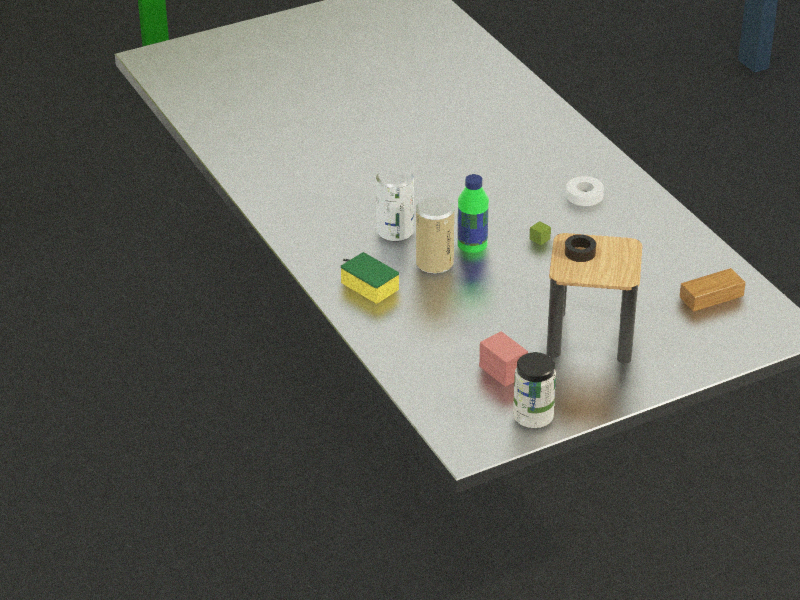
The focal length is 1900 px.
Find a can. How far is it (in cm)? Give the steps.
Position in the image: (395, 203)
Edge pixels: (395, 166), (395, 240)
Size in pixels = 240 - 166 = 74 px
Actual size ≈ 13.2 cm
Depth = focal length · actual size / size in pixels = 1900 · 13.2 / 74 = 338.9 cm
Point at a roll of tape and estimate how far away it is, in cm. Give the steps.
Position in the image: (584, 185)
Edge pixels: (566, 191), (603, 191)
Size in pixels = 603 - 566 = 37 px
Actual size ≈ 6.7 cm
Depth = focal length · actual size / size in pixels = 1900 · 6.7 / 37 = 344.1 cm
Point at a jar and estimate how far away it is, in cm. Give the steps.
Position in the image: (534, 390)
Edge pixels: (533, 427), (536, 352)
Size in pixels = √((536 - 533)² + (427 - 352)²) = 75 px
Actual size ≈ 11.9 cm
Depth = focal length · actual size / size in pixels = 1900 · 11.9 / 75 = 301.5 cm
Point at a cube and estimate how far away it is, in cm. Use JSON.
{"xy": [540, 233], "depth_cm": 334.0}
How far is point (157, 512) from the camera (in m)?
3.984
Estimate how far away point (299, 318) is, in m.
4.503
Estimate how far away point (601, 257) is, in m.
3.060
